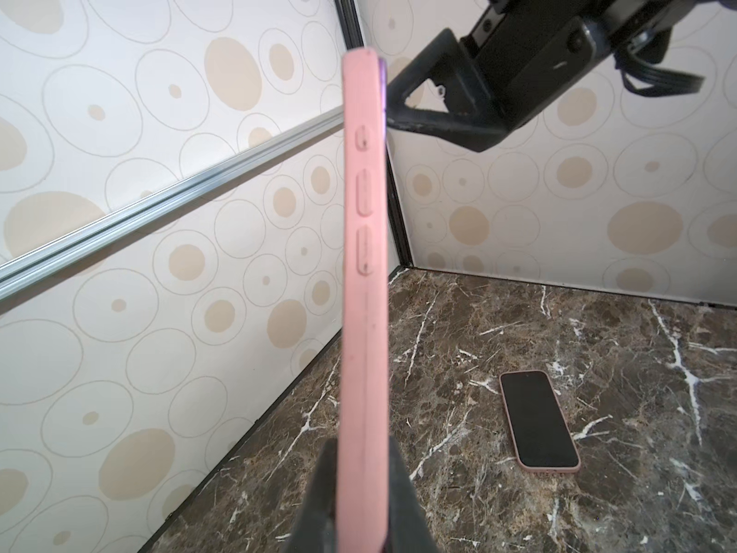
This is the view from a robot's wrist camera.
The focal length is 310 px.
Give an estimate of the distance between the pink phone case @ x=362, y=296 and the surface at x=48, y=179. [centimetres]
52.2
I'm checking: the pink phone case @ x=362, y=296 further than 5 cm from the camera? Reply YES or NO.
YES
Which is further into the scene, the surface at x=5, y=106 or the surface at x=439, y=233?
surface at x=439, y=233
